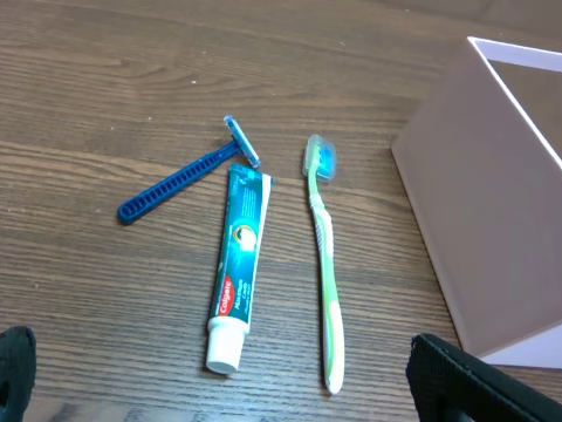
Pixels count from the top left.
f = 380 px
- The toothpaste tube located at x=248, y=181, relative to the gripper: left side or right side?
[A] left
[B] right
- B
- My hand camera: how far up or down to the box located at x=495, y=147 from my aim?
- 0.4 inches up.
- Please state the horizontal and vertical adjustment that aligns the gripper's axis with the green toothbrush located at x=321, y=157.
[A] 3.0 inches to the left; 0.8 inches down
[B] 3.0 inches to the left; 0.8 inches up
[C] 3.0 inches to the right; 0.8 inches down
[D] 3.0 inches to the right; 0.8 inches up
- C
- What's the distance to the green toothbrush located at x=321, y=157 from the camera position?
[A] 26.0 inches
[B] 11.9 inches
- B
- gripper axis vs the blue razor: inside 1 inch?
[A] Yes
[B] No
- B
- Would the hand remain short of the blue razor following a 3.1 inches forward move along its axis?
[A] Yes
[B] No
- A
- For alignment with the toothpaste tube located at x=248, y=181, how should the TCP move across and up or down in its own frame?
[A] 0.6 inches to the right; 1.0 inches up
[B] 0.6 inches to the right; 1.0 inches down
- B
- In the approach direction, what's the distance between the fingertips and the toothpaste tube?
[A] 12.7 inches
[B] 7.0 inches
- B
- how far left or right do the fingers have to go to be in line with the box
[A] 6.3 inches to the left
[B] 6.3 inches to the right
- B
